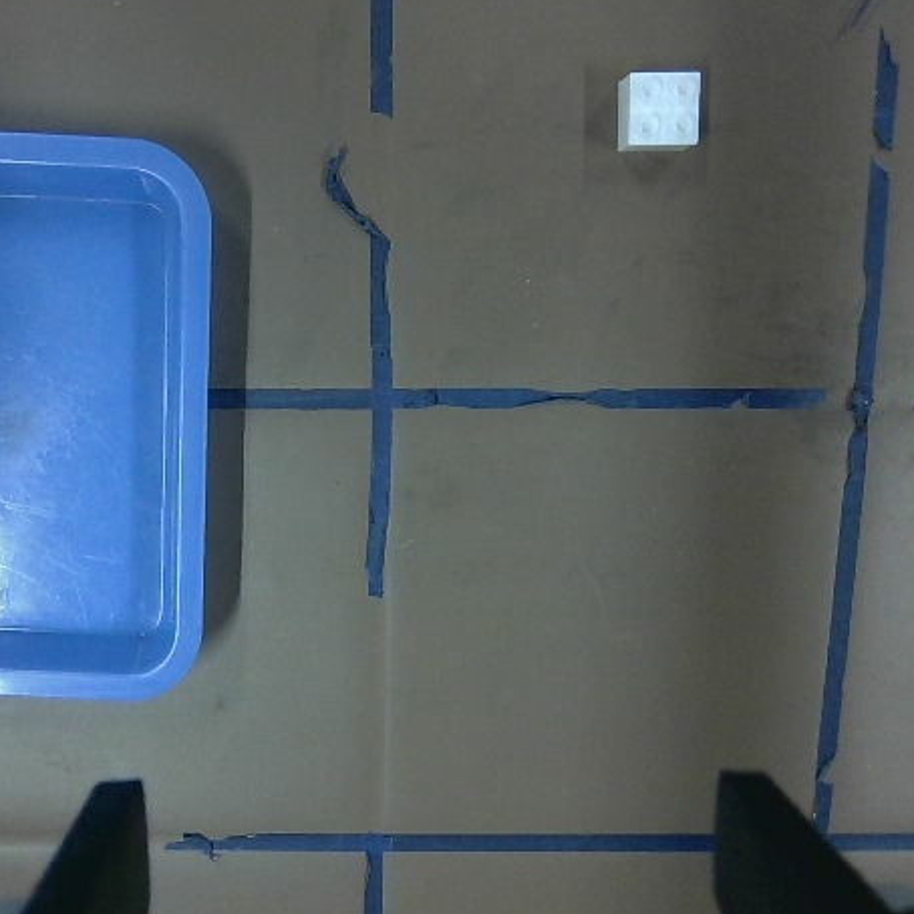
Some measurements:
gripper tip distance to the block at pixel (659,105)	36 centimeters
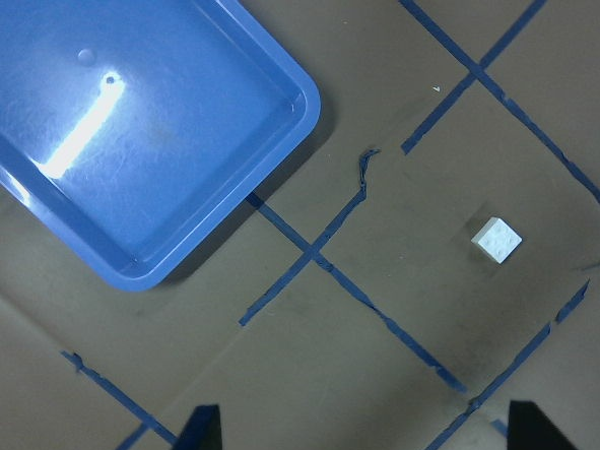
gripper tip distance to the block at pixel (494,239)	34 centimeters
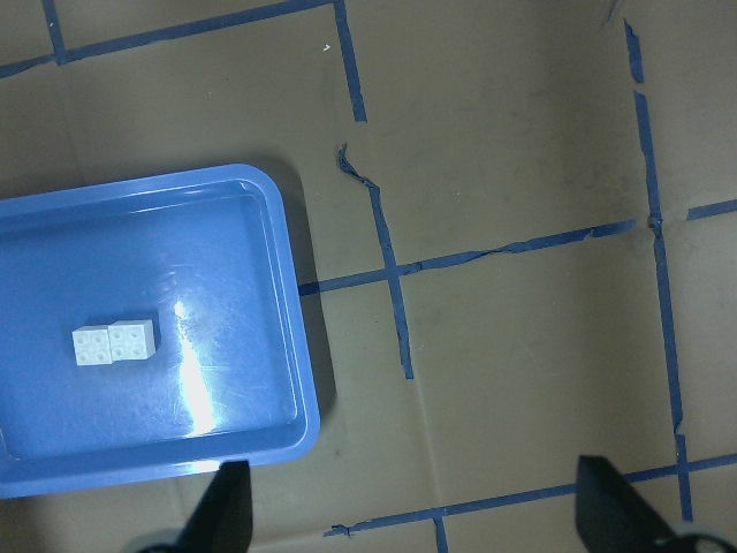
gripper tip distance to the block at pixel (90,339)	41 centimeters
